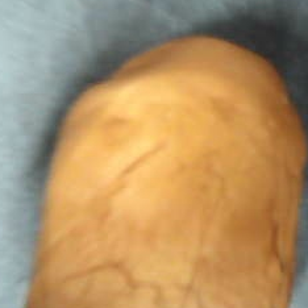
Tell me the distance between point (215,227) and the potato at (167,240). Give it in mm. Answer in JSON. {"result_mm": 8}
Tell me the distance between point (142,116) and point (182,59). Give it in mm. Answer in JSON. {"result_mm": 15}
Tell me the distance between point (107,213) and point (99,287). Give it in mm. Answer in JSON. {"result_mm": 13}
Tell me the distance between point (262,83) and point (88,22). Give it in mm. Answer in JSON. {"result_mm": 53}
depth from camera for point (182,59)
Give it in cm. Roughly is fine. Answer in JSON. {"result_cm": 11}
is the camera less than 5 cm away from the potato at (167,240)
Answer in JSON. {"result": false}
